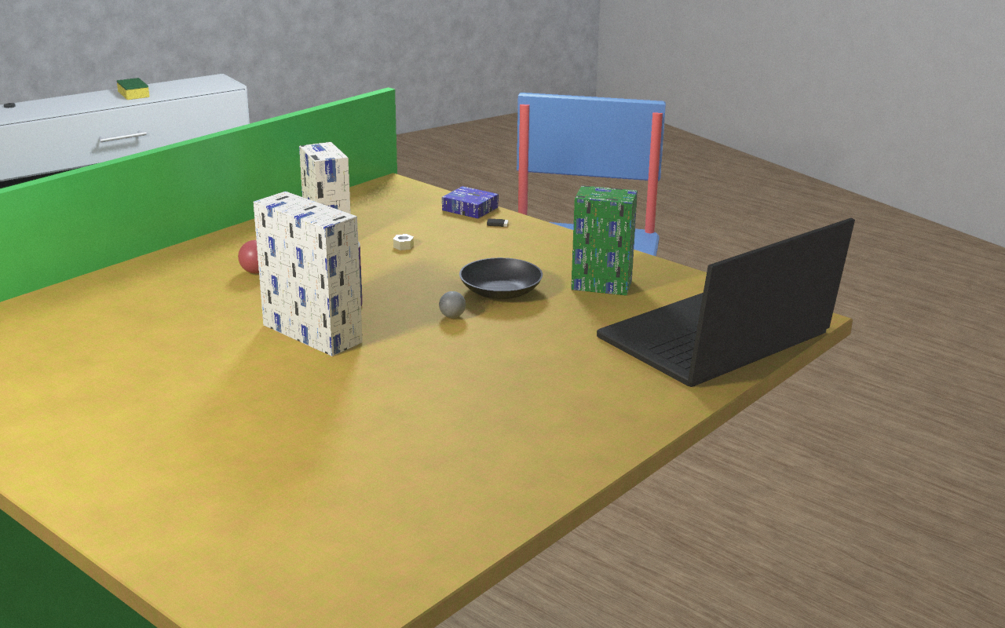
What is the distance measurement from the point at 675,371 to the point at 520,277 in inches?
15.72

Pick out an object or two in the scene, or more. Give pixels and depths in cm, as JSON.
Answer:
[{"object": "box", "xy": [309, 272], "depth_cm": 176.4}]

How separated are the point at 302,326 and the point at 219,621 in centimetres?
63.5

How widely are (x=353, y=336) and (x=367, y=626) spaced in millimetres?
639

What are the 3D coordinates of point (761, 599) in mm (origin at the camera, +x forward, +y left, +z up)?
(2786, -591, -652)

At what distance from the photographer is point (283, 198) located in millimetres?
1811

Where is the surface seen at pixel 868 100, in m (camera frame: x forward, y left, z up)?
(5.114, -1.536, 0.894)

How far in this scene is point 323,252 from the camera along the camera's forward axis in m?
1.729

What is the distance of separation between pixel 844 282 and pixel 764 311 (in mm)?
2802

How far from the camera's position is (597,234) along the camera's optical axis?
1969mm

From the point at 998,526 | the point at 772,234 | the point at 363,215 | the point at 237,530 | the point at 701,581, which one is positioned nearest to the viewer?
the point at 237,530

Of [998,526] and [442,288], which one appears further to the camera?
[998,526]

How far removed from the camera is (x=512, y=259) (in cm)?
205.8

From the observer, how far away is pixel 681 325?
187.7cm

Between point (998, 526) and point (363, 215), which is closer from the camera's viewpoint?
point (363, 215)

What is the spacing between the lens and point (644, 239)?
11.597 ft

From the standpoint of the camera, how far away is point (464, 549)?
1.374 meters

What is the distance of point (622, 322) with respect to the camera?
1.885m
